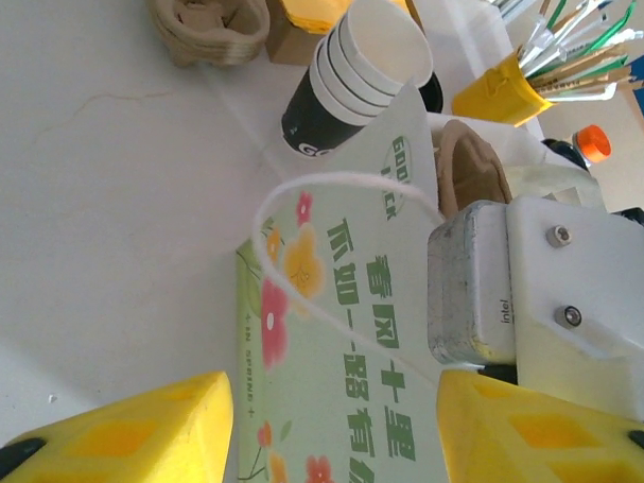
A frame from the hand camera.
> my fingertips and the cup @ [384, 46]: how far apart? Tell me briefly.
It measures 0.306 meters.
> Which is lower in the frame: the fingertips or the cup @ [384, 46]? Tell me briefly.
The fingertips are lower in the frame.
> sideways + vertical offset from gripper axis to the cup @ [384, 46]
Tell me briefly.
You'd move 0.042 meters right and 0.066 meters up.
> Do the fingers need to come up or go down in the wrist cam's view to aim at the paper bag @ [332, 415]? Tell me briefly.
Go down to aim at the paper bag @ [332, 415].
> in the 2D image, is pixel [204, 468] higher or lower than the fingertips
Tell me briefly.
Pixel [204, 468] is lower in the 2D image.
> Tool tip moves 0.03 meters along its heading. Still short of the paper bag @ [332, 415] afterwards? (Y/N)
Y.
